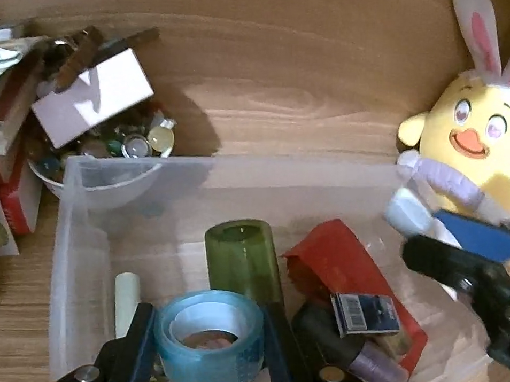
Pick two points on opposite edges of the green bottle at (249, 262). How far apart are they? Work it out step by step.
Physical size ≈ 3.9 cm
Edges: (207, 267), (276, 259)
Size in pixels = √((276 - 207)² + (267 - 259)²) = 69 px
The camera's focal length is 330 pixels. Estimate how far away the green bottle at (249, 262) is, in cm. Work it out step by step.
Depth = focal length · physical size / size in pixels = 330 · 3.9 / 69 = 18.7 cm
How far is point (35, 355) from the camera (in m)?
0.168
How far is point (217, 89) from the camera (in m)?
0.272
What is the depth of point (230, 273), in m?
0.179
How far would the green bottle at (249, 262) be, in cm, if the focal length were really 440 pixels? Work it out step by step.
Depth = focal length · physical size / size in pixels = 440 · 3.9 / 69 = 24.9 cm
